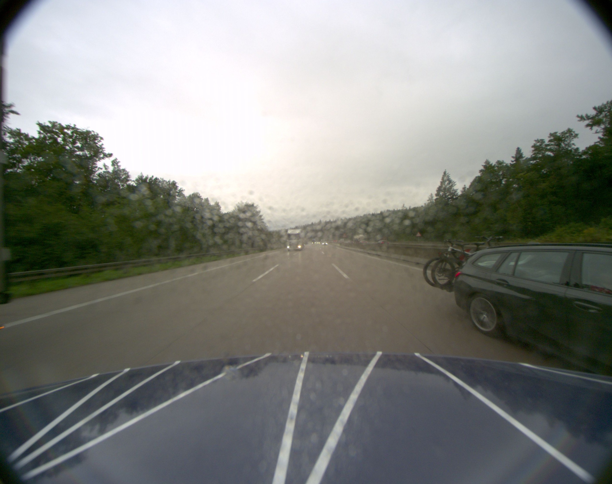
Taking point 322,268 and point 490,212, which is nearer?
point 322,268

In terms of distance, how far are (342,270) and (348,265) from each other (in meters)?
2.13

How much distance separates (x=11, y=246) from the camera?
2.40 m

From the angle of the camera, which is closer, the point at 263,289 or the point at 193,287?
the point at 263,289

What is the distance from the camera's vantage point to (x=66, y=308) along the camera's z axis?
19.5 ft

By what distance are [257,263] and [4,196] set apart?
14869 millimetres

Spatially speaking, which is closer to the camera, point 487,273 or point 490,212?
point 487,273

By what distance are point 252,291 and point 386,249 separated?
14890mm

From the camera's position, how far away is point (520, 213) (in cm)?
4277

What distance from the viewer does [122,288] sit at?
8.65m

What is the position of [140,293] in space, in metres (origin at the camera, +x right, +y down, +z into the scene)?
(-5.94, 1.74, 7.67)

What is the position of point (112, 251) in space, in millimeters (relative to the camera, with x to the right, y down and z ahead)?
(-12482, 456, 13739)

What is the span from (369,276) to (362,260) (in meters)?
7.09

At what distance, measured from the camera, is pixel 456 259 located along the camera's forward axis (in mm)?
4151

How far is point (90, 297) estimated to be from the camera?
285 inches

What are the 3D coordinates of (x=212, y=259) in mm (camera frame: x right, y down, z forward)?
(-9258, 1446, 21036)

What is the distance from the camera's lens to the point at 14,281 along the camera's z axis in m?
2.44

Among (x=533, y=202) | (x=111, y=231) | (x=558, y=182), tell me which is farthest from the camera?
(x=558, y=182)

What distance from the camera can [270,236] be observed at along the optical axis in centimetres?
6305

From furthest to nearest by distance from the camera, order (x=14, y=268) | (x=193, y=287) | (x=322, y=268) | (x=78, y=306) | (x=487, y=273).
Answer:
1. (x=322, y=268)
2. (x=193, y=287)
3. (x=78, y=306)
4. (x=487, y=273)
5. (x=14, y=268)

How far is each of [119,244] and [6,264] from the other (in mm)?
15103

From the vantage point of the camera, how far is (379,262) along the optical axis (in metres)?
15.2

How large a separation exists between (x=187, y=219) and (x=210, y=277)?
1980 centimetres
